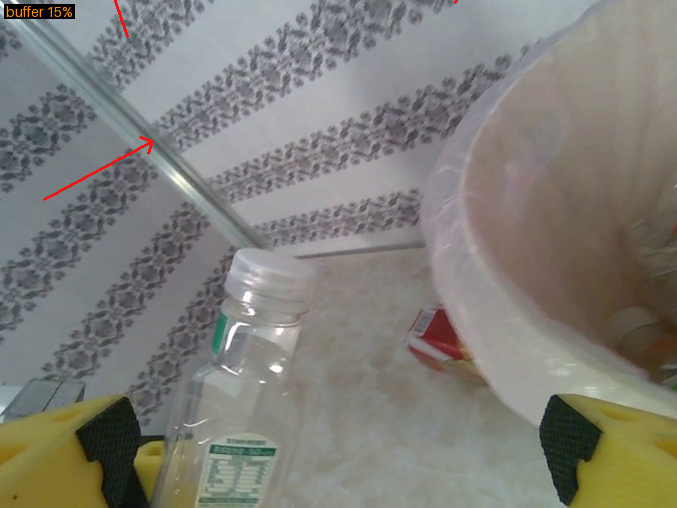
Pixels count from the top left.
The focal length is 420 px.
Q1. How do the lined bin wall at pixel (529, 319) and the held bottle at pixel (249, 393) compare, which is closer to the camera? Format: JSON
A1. {"answer": "lined bin wall"}

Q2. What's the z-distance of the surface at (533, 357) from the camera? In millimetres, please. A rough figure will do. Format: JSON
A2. {"answer_mm": 130}

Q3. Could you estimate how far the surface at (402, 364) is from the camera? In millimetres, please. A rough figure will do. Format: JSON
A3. {"answer_mm": 535}

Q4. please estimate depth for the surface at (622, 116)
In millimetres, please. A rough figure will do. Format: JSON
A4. {"answer_mm": 253}

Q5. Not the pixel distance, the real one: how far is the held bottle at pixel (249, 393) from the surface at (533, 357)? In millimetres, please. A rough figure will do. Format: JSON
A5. {"answer_mm": 118}

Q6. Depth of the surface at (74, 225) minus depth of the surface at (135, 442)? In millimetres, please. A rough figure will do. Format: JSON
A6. {"answer_mm": 579}

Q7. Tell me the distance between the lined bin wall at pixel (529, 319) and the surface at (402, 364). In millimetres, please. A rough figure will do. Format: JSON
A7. {"answer_mm": 422}

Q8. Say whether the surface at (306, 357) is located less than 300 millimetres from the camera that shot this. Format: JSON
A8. {"answer": false}

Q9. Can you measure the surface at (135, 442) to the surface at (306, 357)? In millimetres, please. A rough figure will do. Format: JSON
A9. {"answer_mm": 575}

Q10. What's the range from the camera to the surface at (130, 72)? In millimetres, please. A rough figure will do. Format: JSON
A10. {"answer_mm": 657}

